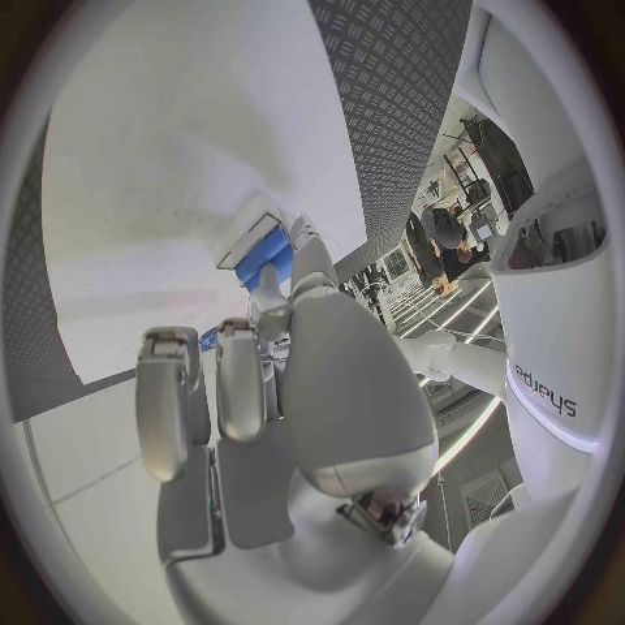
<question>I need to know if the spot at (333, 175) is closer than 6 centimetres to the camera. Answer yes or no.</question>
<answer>no</answer>
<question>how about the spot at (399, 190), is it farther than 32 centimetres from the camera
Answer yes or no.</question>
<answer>no</answer>
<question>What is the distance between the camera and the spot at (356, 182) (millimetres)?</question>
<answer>146</answer>
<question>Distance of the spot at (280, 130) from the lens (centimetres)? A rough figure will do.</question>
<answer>7</answer>
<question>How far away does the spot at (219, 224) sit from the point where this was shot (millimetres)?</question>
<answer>106</answer>
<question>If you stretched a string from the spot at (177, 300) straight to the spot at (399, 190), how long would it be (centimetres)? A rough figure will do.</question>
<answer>29</answer>
